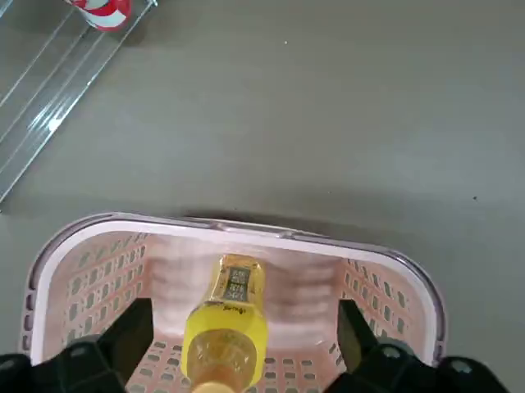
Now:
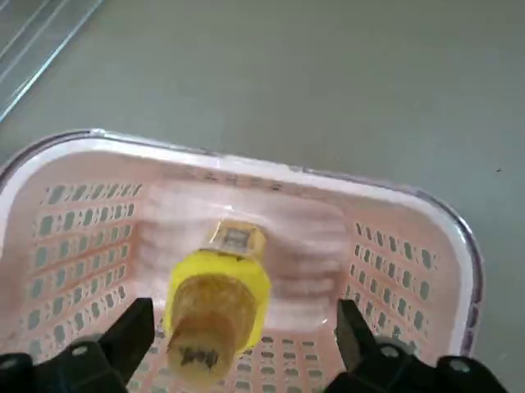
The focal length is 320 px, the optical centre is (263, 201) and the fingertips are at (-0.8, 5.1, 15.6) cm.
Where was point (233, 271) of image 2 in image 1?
[236, 325]
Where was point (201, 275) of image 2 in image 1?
[210, 331]
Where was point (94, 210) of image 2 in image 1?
[113, 261]
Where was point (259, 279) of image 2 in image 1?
[259, 329]
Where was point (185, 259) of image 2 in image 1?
[196, 313]
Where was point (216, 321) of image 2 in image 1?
[225, 371]
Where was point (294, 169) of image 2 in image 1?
[282, 238]
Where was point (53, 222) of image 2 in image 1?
[81, 281]
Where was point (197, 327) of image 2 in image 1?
[210, 380]
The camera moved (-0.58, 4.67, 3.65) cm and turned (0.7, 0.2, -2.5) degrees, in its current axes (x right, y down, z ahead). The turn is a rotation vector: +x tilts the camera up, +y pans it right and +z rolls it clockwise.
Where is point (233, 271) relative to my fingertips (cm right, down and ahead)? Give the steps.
Same point in image 1: (236, 325)
Lens distortion: small
Without the rotation = (236, 325) rotated by (-0.7, -0.2, 2.5) degrees = (229, 328)
Disparity in y = 328 - 271 = 57 px
Pixels from centre = 328 - 201 = 127 px
Depth = (focal length · move down - pixels from centre · move ahead) / disparity = (320 · 4.67 - 127 · 3.65) / 57 = (1494.4 - 463.55) / 57 = 1030.85 / 57 = 18.1 cm
Right of the camera = (x - centre x) · depth / focal length = (233 - 263) · 18.1 / 320 = -1.7 cm
Down from the camera = (y - centre y) · depth / focal length = (271 - 201) · 18.1 / 320 = 4.0 cm
From the fingertips = (right, down, depth) - fingertips = (-1.7, 4.0, 18.1) - (-0.8, 5.1, 15.6) = (-0.9, -1.1, 2.5) cm
Is that point where the fingertips would close? no
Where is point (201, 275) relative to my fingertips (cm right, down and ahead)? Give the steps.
Same point in image 1: (210, 331)
Lens distortion: small
Without the rotation = (210, 331) rotated by (-0.7, -0.2, 2.5) degrees = (203, 333)
Disparity in y = 333 - 275 = 58 px
Pixels from centre = 333 - 201 = 132 px
Depth = (focal length · move down - pixels from centre · move ahead) / disparity = (320 · 4.67 - 132 · 3.65) / 58 = (1494.4 - 481.8) / 58 = 1012.6 / 58 = 17.5 cm
Right of the camera = (x - centre x) · depth / focal length = (201 - 263) · 17.5 / 320 = -3.4 cm
Down from the camera = (y - centre y) · depth / focal length = (275 - 201) · 17.5 / 320 = 4.0 cm
From the fingertips = (right, down, depth) - fingertips = (-3.4, 4.0, 17.5) - (-0.8, 5.1, 15.6) = (-2.6, -1.1, 1.9) cm
Is that point where the fingertips would close? no
